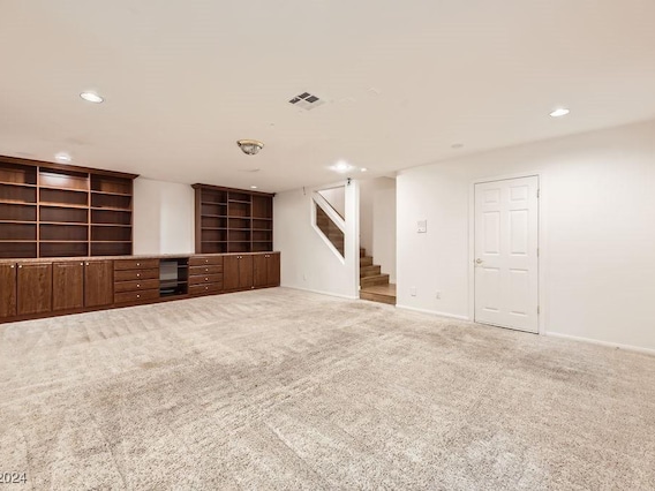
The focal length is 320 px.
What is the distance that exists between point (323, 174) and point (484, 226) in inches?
117

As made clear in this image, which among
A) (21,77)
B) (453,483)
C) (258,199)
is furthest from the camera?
(258,199)

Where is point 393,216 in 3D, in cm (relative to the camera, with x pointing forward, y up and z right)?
(697, 65, 147)

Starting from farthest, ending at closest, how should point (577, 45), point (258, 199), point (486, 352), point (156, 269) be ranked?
point (258, 199) → point (156, 269) → point (486, 352) → point (577, 45)

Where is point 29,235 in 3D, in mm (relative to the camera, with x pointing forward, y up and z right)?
(5196, 161, -4870)

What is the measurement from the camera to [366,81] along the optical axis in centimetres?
243

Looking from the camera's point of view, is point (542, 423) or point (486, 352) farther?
point (486, 352)

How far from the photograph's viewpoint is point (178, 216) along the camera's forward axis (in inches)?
272

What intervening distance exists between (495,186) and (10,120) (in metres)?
5.66

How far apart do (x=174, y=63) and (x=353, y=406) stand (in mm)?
2705

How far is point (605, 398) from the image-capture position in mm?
2350

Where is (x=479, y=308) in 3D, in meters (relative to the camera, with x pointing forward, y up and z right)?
(4.46, -0.89, 2.16)

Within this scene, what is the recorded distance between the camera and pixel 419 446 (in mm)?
1801

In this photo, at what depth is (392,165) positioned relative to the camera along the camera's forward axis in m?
5.17

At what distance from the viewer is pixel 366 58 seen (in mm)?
2132

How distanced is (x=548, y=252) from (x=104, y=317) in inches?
247

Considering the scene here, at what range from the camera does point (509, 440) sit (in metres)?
1.85

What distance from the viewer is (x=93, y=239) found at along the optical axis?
5.79 metres

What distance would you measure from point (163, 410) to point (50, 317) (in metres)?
4.09

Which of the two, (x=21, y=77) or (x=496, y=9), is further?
(x=21, y=77)

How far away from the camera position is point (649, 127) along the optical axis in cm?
323

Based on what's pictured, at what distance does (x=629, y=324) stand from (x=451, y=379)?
2.31 meters

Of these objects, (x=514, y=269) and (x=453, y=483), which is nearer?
(x=453, y=483)
